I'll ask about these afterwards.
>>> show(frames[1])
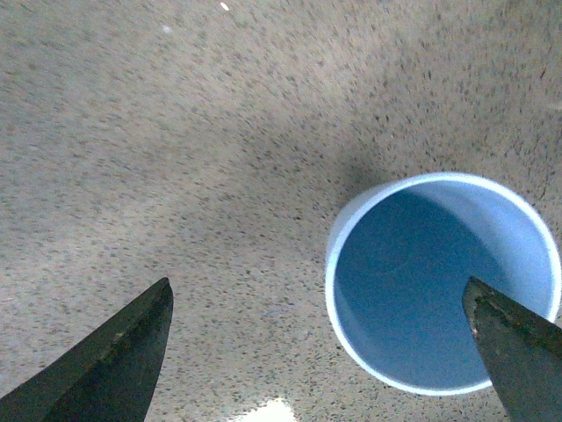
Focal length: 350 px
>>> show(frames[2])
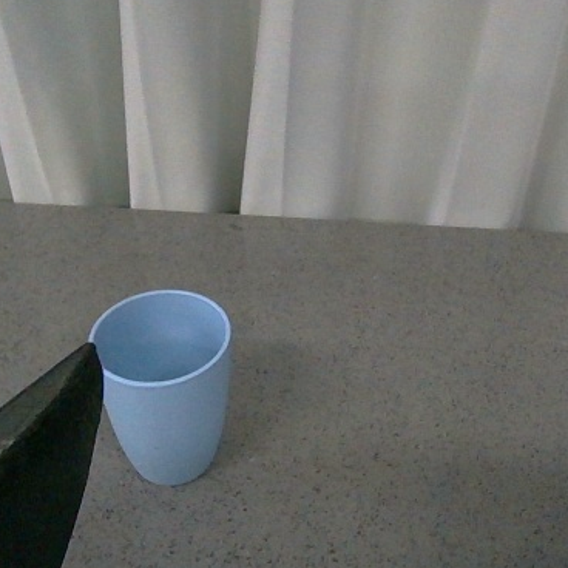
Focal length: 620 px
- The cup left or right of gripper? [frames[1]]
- Right
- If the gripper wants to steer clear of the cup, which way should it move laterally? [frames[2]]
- Right
